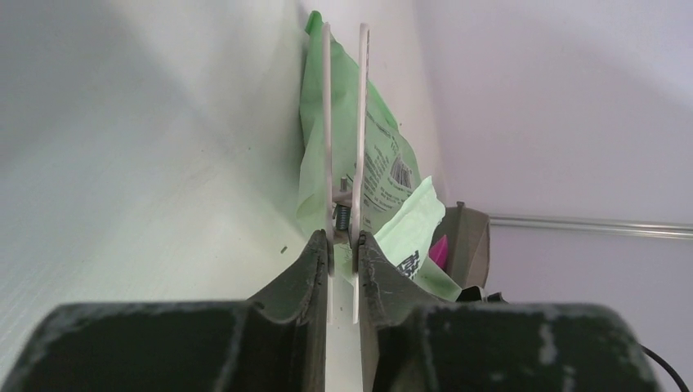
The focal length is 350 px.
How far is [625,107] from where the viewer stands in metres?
0.639

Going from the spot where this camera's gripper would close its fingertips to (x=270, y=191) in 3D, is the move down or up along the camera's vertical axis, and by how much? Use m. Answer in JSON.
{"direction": "up", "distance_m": 0.022}

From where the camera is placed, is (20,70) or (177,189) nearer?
(20,70)

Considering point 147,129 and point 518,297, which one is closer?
point 147,129

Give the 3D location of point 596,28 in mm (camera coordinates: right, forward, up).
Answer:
(385, 537, 262)

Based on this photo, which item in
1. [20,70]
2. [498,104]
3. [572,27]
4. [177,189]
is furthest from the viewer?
[498,104]

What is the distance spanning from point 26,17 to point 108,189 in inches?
2.50

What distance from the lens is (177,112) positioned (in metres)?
0.171

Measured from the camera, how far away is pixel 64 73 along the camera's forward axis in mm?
127

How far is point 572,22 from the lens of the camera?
21.17 inches

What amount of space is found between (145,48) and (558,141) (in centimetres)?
79.8

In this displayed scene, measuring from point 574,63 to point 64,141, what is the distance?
2.312ft

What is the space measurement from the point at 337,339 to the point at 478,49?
0.533 metres

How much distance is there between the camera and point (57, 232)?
128mm

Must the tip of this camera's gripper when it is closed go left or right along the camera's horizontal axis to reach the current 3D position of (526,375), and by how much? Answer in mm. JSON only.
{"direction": "right", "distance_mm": 17}

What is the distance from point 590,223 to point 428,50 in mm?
677

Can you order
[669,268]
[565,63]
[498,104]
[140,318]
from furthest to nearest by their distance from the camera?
[669,268], [498,104], [565,63], [140,318]

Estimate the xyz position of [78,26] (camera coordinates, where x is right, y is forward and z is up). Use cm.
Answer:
(-10.1, 13.0, 6.4)

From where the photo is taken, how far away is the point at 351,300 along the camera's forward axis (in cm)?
37.8

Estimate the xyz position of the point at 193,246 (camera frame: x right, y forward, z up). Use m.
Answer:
(-0.081, 0.184, -0.026)

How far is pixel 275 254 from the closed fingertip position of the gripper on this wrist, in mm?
115

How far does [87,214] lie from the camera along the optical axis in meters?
0.136

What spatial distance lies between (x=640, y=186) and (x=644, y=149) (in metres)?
0.130

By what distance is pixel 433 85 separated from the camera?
694mm

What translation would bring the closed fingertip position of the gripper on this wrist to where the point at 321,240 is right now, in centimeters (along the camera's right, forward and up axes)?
(-0.8, -1.9, 0.2)

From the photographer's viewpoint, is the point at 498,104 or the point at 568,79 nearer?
the point at 568,79

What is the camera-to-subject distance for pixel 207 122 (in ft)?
0.620
